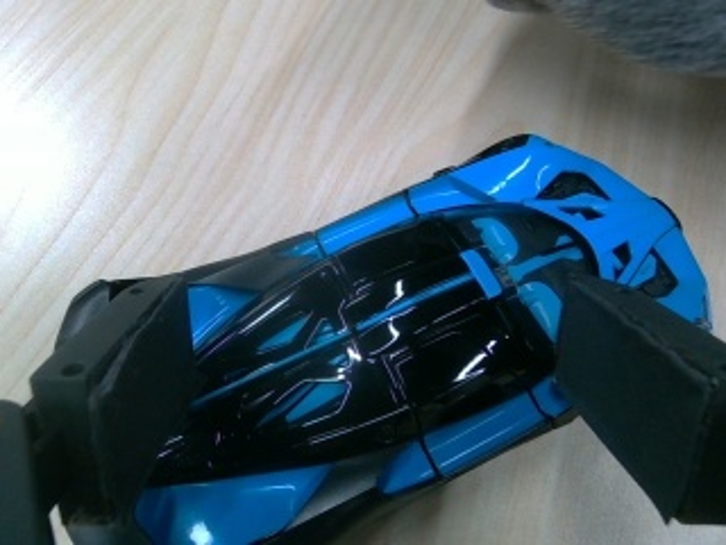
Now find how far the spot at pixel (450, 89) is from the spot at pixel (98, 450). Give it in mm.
158 millimeters
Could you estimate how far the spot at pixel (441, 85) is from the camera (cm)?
17.6 centimeters
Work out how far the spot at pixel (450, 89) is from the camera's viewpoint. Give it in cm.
17.5 centimeters
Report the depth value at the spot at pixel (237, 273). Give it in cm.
10.0 centimeters
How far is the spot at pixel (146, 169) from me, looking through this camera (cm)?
15.7 centimeters
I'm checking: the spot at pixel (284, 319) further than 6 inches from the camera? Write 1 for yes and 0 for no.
0
